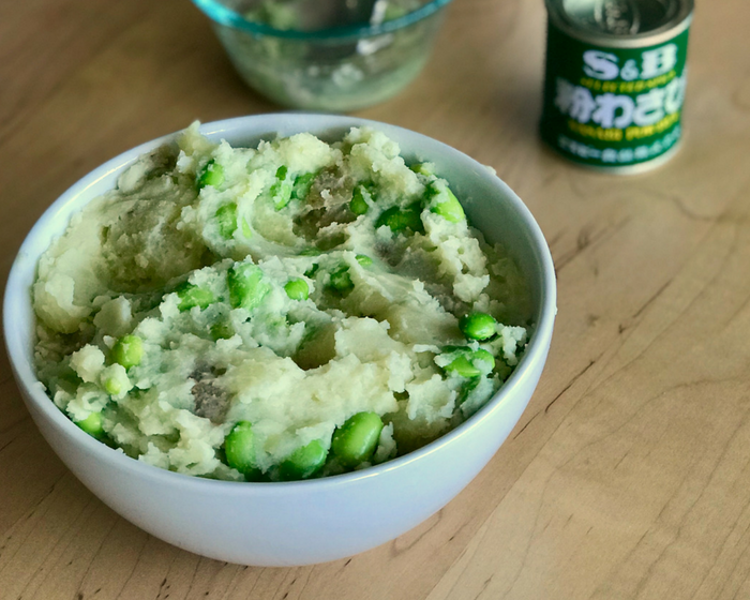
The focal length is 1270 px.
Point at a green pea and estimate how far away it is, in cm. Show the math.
Pixel: (357, 438)
Opposite edges: (340, 462), (376, 414)
Span in the image = √((376 − 340)² + (462 − 414)²) = 60 px
True span ≈ 1.5 cm
Depth = focal length × true span ÷ span in the image = 1270 × 1.5 ÷ 60 = 31.8 cm
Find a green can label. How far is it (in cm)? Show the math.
Pixel: (613, 100)
Opposite edges: (544, 100), (684, 99)
Span in the image = √((684 − 544)² + (100 − 99)²) = 140 px
True span ≈ 5.0 cm
Depth = focal length × true span ÷ span in the image = 1270 × 5.0 ÷ 140 = 45.4 cm
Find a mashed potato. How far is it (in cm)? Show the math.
Pixel: (273, 309)
Opposite edges: (38, 317), (526, 300)
Span in the image = √((526 − 38)² + (317 − 300)²) = 488 px
True span ≈ 13.2 cm
Depth = focal length × true span ÷ span in the image = 1270 × 13.2 ÷ 488 = 34.4 cm
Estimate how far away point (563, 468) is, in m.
0.381
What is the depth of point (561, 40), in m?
0.448
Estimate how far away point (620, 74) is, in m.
0.444
